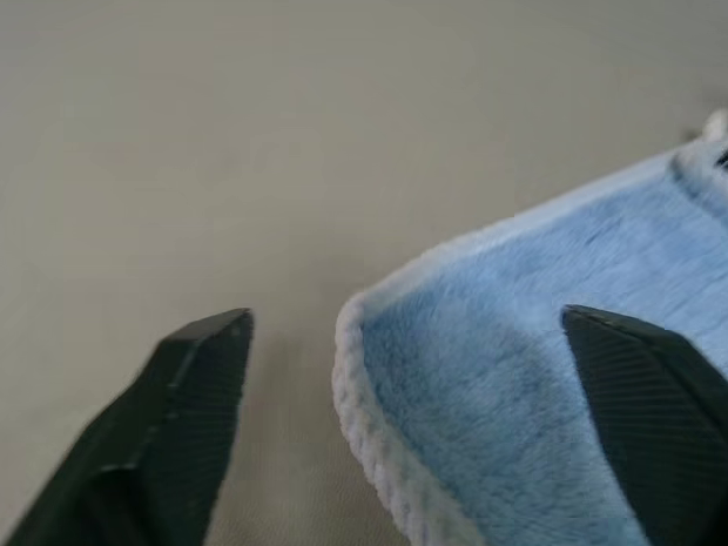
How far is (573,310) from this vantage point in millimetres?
95

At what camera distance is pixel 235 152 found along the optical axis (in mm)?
151

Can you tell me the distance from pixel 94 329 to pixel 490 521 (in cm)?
10.2

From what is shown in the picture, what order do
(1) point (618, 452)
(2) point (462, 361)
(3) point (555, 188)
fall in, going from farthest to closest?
(3) point (555, 188), (2) point (462, 361), (1) point (618, 452)

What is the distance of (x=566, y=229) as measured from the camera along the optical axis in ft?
0.445

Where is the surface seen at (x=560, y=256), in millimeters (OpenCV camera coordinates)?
(56, -5, 131)

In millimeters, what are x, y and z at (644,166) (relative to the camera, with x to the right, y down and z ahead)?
(95, -36, 156)

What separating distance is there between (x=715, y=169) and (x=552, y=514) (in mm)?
124

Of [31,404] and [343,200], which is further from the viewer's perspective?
[343,200]

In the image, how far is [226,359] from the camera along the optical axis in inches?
3.24

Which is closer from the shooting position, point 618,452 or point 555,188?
point 618,452

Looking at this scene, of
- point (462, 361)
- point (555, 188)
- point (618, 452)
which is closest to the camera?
point (618, 452)

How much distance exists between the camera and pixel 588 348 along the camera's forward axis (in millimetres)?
90

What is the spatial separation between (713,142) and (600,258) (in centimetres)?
7.1

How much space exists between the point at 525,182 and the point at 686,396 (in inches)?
4.08

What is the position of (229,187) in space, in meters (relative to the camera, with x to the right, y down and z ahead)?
(-0.041, -0.026, 0.142)

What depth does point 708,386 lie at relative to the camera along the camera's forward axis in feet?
0.207

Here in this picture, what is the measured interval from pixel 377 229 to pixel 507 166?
5.4 centimetres

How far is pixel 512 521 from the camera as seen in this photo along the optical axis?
0.093m

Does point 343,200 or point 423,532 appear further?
point 343,200

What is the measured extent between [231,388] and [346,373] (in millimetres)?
28

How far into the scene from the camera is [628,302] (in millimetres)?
127

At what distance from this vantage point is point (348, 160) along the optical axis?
0.152 meters
